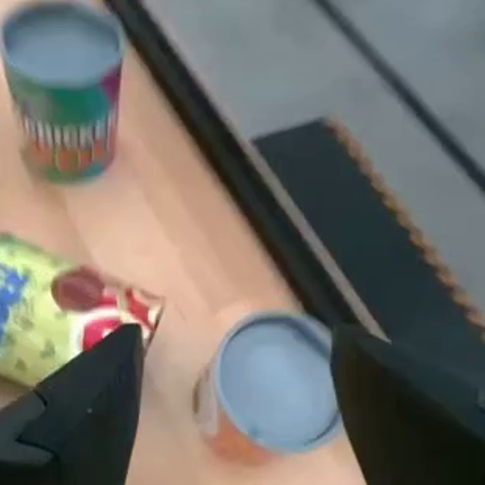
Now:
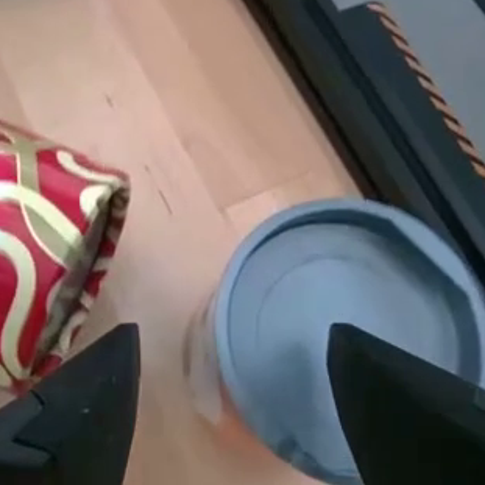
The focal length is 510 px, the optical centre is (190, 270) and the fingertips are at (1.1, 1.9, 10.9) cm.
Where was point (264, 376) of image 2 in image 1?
[243, 401]
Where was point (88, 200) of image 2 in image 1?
[152, 314]
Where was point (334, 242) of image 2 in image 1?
[276, 333]
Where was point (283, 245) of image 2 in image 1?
[249, 338]
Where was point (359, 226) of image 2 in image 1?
[289, 325]
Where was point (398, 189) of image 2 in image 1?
[312, 301]
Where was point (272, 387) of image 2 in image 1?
[246, 406]
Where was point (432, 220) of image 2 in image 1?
[332, 321]
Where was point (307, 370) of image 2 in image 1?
[264, 398]
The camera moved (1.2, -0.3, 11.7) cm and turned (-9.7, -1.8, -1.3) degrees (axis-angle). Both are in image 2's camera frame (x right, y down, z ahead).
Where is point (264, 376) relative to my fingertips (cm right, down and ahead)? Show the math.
Match in image 1: (243, 401)
Lens distortion: small
Without the rotation = (243, 401) rotated by (9.7, 1.8, 1.3) degrees = (256, 314)
Parallax in y = 314 - 376 = -62 px
Pixels from centre = 314 - 270 = 44 px
Depth = (focal length · move down - pixels from centre · move ahead) / parallax = (510 · (-0.3) - 44 · 11.7) / (-62) = (-153 - 514.8) / (-62) = -667.8 / (-62) = 10.8 cm
Right of the camera = (x - centre x) · depth / focal length = (264 - 190) · 10.8 / 510 = 1.6 cm
Down from the camera = (y - centre y) · depth / focal length = (376 - 270) · 10.8 / 510 = 2.2 cm
Offset = (right, down, depth) - fingertips = (1.6, 2.2, 10.8) - (1.1, 1.9, 10.9) = (0.5, 0.3, -0.1) cm
Would the fingertips close on that exact spot? yes
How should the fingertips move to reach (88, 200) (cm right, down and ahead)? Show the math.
Match in image 1: (152, 314)
Lens distortion: small
Without the rotation = (152, 314) rotated by (9.7, 1.8, 1.3) degrees = (168, 227)
Parallax in x = 168 - 88 = 80 px
Pixels from centre = 168 - 190 = -22 px
Depth = (focal length · move right - pixels from centre · move ahead) / parallax = (510 · 1.2 - (-22) · 11.7) / 80 = (612 - (-257.4)) / 80 = 869.4 / 80 = 10.9 cm
Right of the camera = (x - centre x) · depth / focal length = (88 - 190) · 10.9 / 510 = -2.2 cm
Down from the camera = (y - centre y) · depth / focal length = (200 - 270) · 10.9 / 510 = -1.5 cm
Offset = (right, down, depth) - fingertips = (-2.2, -1.5, 10.9) - (1.1, 1.9, 10.9) = (-3.3, -3.4, 0.0) cm
Would the fingertips close on that exact spot? no
